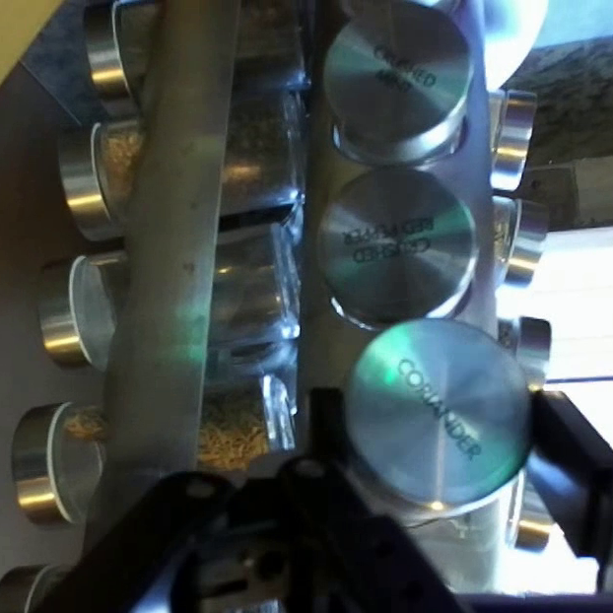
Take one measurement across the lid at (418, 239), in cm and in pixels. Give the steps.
Physical size ~ 3.7 cm
Opposite edges: (321, 261), (473, 228)
Size in pixels = sqrt((473 - 321)**2 + (261 - 228)**2) = 156 px
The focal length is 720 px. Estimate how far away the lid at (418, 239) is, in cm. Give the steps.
Depth = focal length * physical size / size in pixels = 720 * 3.7 / 156 = 17.1 cm
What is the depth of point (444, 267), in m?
0.170
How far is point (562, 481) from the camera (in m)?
0.145
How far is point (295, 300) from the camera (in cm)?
19.4
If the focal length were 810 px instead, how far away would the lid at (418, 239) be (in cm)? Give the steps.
Depth = focal length * physical size / size in pixels = 810 * 3.7 / 156 = 19.2 cm
